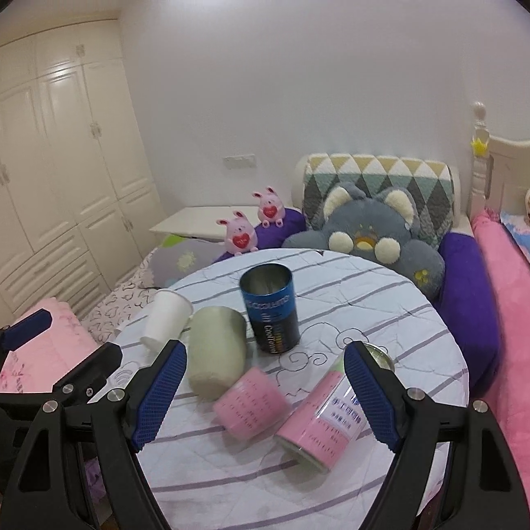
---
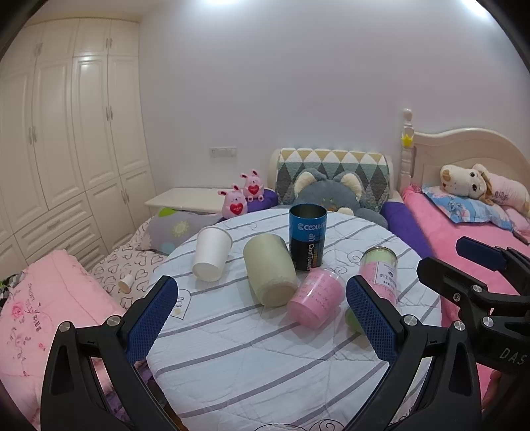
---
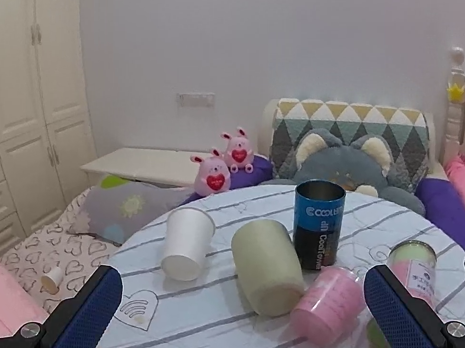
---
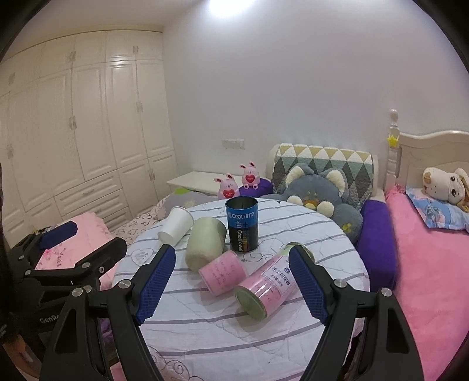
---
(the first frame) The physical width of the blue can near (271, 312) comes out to 0.06 metres.
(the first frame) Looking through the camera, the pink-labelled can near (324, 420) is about 0.19 metres away.
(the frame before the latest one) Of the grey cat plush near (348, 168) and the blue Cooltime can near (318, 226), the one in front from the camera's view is the blue Cooltime can.
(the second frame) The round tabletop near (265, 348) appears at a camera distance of 0.23 metres.
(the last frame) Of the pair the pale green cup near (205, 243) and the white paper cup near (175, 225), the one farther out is the white paper cup.
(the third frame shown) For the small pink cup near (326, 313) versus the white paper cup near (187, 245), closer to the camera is the small pink cup.
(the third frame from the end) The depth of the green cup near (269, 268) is 0.29 metres.
